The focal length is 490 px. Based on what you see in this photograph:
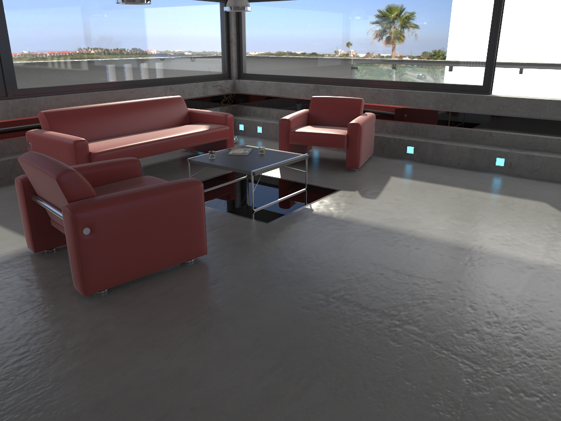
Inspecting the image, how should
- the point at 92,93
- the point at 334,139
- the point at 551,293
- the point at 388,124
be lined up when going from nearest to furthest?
1. the point at 551,293
2. the point at 334,139
3. the point at 92,93
4. the point at 388,124

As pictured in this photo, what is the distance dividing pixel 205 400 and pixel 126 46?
256 inches

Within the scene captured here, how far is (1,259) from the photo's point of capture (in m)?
3.95

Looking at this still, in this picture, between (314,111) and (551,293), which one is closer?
(551,293)

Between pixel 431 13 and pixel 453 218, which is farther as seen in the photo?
pixel 431 13

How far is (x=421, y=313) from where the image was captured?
318 centimetres

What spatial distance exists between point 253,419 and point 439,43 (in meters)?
6.44

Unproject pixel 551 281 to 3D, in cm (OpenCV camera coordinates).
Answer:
(202, 53, 361)

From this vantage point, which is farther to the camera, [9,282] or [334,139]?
[334,139]

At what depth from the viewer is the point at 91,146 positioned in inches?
223

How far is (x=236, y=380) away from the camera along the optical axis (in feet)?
8.39

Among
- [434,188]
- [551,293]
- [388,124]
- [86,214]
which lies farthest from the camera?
[388,124]

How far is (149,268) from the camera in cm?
359

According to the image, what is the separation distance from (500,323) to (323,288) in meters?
1.17

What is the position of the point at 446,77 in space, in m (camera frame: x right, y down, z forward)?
(2.47, -1.98, 7.21)

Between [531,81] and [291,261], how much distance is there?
6.88m

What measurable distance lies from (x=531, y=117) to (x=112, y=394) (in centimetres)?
625

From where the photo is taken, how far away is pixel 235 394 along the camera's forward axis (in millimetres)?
2449

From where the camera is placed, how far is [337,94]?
26.7 feet

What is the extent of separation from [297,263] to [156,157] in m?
4.22

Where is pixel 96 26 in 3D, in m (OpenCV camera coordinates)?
(-2.68, -2.67, 7.05)

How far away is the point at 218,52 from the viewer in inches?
360

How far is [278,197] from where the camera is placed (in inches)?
218
